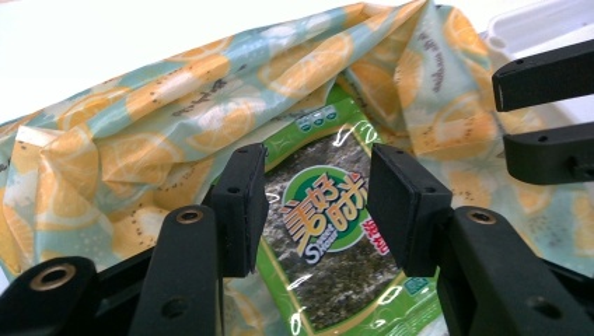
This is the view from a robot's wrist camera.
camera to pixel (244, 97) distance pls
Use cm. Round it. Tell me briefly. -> The camera is 15 cm from pixel (244, 97).
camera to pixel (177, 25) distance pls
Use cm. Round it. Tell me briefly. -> The camera is 25 cm from pixel (177, 25).
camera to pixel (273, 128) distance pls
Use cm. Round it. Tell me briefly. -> The camera is 18 cm from pixel (273, 128).
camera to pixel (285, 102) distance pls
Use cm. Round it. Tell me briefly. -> The camera is 16 cm from pixel (285, 102).
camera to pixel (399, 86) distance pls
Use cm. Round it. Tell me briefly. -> The camera is 17 cm from pixel (399, 86).
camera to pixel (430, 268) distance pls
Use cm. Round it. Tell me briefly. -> The camera is 8 cm from pixel (430, 268).
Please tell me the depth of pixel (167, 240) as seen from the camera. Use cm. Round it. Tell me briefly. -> Around 7 cm.
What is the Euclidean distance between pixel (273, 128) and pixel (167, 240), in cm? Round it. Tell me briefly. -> Close to 12 cm.
